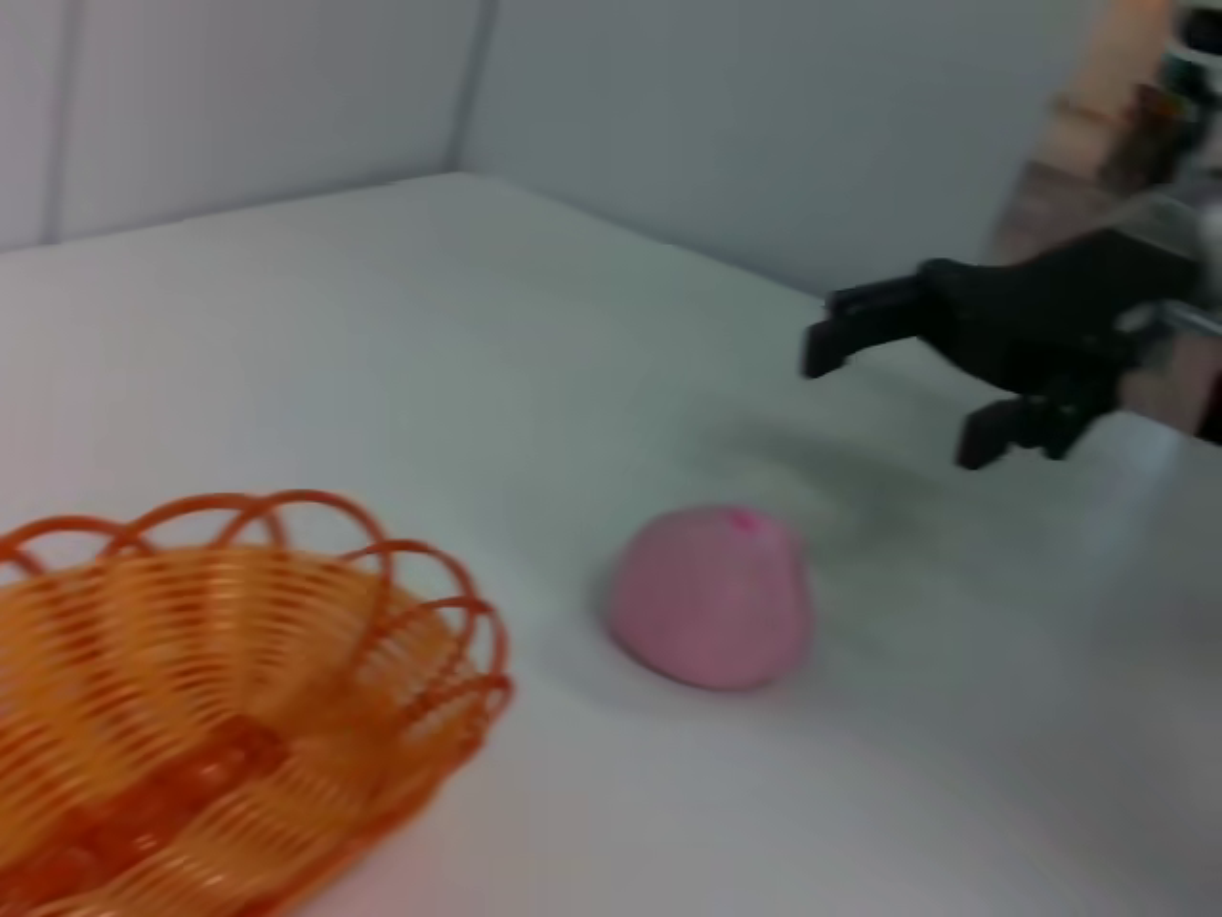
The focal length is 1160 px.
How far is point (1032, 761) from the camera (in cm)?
35.7
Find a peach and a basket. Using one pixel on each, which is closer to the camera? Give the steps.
Peach: pixel (711, 595), depth ≈ 33.1 cm
Basket: pixel (212, 709), depth ≈ 28.0 cm
Depths: 28.0 < 33.1
Closer: basket
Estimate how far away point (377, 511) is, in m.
0.390
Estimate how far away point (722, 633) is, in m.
0.332
